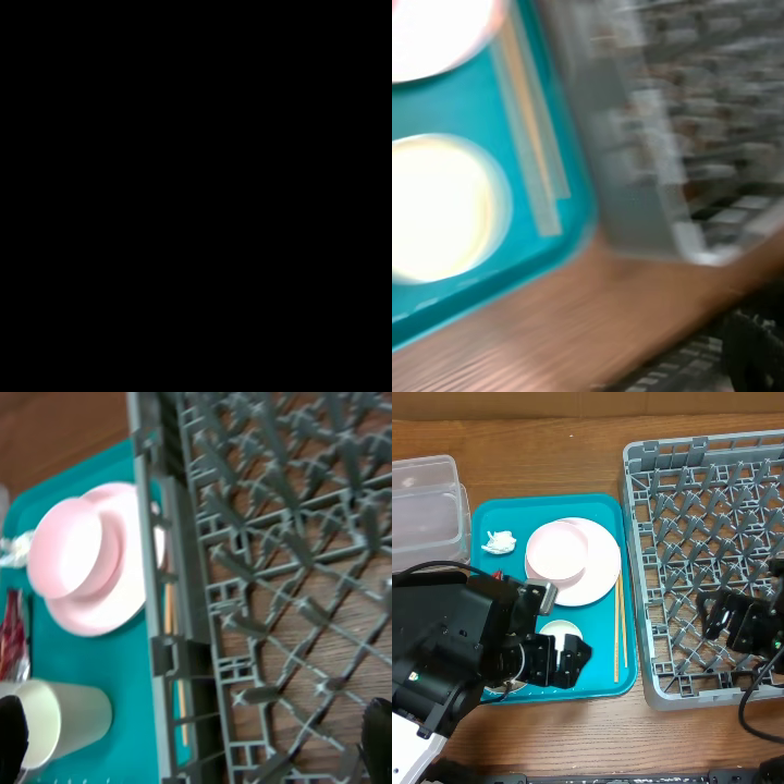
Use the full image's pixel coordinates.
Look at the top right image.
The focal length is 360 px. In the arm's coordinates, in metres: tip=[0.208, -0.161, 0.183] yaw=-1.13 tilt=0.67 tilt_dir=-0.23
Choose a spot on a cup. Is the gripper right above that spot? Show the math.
Cup: pixel (425, 207)
Spot straight below the gripper: (443, 251)
Error right in the picture: about -0.014 m
Error up in the picture: about 0.033 m
Picture right, in the arm's axes = (cos(yaw), sin(yaw)) = (cos(-1.13), sin(-1.13)) = (0.427, -0.904)
Picture up, in the arm's axes = (-sin(yaw), cos(yaw)) = (0.904, 0.427)
Move = error right * picture right + error up * picture up = -0.014 * (0.427, -0.904) + 0.033 * (0.904, 0.427) = (0.024, 0.027) m
New position = tip + move = (0.208, -0.161) + (0.024, 0.027) = (0.232, -0.134) m
Distance to move = sqrt(0.024^2 + 0.027^2) = 0.036 m
Lined up (within 0.02 m)? 0.036 >= 0.02, so no
